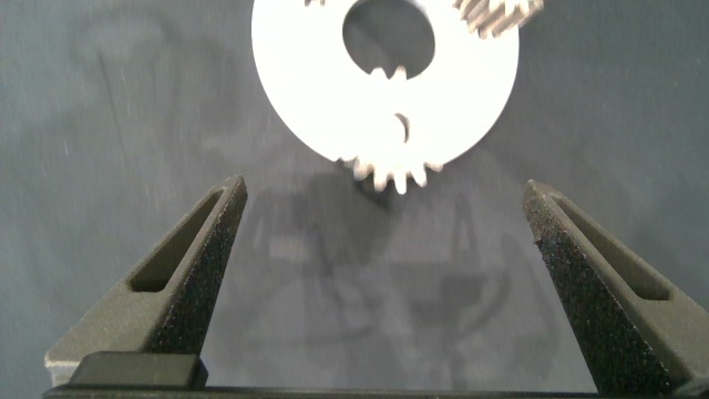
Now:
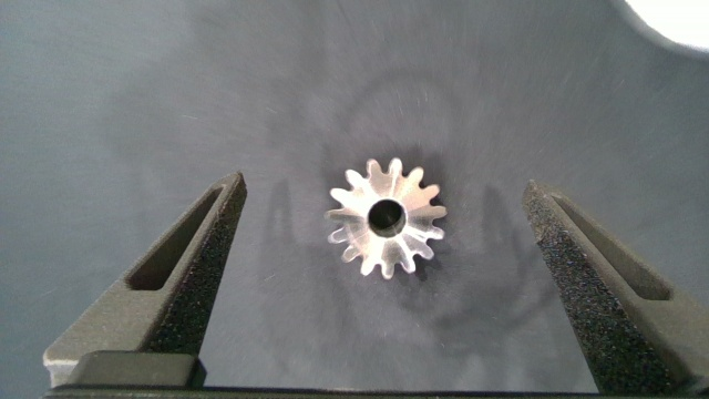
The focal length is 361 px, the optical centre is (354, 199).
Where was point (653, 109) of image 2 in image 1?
[363, 216]
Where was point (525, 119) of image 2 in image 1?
[249, 254]
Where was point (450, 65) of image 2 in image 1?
[162, 223]
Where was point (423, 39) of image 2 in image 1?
[129, 204]
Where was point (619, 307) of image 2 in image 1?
on the gripper
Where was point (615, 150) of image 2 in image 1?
[341, 260]
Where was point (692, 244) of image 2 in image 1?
[431, 323]
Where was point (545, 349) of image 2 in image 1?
out of view
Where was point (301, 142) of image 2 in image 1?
[22, 335]
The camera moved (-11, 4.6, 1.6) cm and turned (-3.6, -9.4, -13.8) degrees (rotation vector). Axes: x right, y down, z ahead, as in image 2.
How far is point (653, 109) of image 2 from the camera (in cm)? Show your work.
Match in image 1: (363, 216)
Lens distortion: small
With the camera's turn undone = (363, 216) rotated by (3.6, 9.4, 13.8) degrees = (421, 202)
Parallax in x = 421 - 653 = -232 px
Pixels from centre = 421 - 354 = 67 px
Depth = (focal length * move right - pixels from centre * move ahead) / parallax = (361 * (-11) - 67 * 1.6) / (-232) = (-3971 - 107.2) / (-232) = -4078.2 / (-232) = 17.6 cm
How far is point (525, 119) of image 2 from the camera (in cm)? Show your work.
Match in image 1: (249, 254)
Lens distortion: small
With the camera's turn undone = (249, 254) rotated by (3.6, 9.4, 13.8) degrees = (304, 211)
Parallax in x = 304 - 525 = -221 px
Pixels from centre = 304 - 354 = -50 px
Depth = (focal length * move right - pixels from centre * move ahead) / parallax = (361 * (-11) - (-50) * 1.6) / (-221) = (-3971 - (-80)) / (-221) = -3891 / (-221) = 17.6 cm
